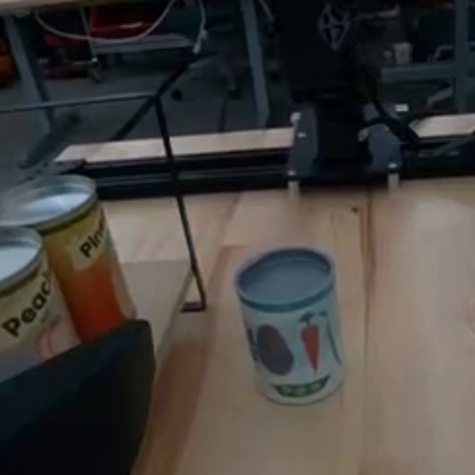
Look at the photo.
[request] I'm curious how wide the blue-grey-topped can at x=283, y=281 is.
(A) 6.1cm
(B) 3.4cm
[reply] A
[request] Where along the depth axis is the orange can at x=49, y=205, counting from the camera?
(A) 65.6cm
(B) 37.7cm
[reply] B
[request] Determine the length of the blue-grey-topped can at x=283, y=281.
(A) 3.7cm
(B) 10.3cm
(C) 6.2cm
[reply] B
[request] What is the depth value of the blue-grey-topped can at x=283, y=281?
(A) 59.7cm
(B) 40.4cm
(C) 18.5cm
(D) 27.3cm
[reply] B
